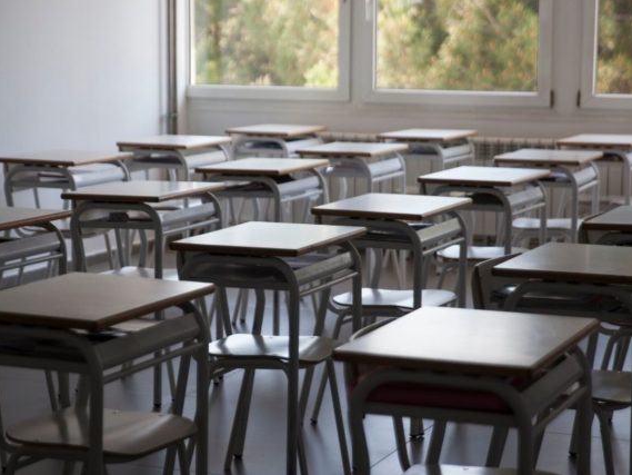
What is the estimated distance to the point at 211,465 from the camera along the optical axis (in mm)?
3924

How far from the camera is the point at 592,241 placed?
386 cm

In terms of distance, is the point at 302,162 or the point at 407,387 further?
the point at 302,162

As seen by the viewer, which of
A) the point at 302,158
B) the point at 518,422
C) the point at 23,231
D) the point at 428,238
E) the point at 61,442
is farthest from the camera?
the point at 302,158

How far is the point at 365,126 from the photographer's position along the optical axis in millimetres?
8767

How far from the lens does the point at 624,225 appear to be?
12.3ft

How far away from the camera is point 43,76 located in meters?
7.48

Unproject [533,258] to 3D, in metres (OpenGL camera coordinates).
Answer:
(0.58, -0.06, -3.22)

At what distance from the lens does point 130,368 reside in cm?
269

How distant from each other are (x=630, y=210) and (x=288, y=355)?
1.34m

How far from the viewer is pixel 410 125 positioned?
28.4ft

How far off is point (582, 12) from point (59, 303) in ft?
20.0

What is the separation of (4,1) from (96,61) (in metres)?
1.05

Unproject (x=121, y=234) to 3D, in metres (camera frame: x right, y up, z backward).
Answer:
(-1.02, 0.02, -6.35)

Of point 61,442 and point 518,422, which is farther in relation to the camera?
point 61,442

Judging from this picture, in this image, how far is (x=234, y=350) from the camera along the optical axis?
366 centimetres

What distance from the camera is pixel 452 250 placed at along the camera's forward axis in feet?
18.1

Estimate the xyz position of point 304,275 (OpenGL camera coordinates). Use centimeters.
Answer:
(-3, -11, -349)

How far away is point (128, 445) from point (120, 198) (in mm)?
2087

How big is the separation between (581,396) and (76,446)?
1068mm

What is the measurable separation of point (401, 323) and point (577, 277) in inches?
26.8

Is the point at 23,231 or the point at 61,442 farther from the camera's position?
the point at 23,231

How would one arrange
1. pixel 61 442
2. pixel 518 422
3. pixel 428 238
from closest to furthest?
1. pixel 518 422
2. pixel 61 442
3. pixel 428 238
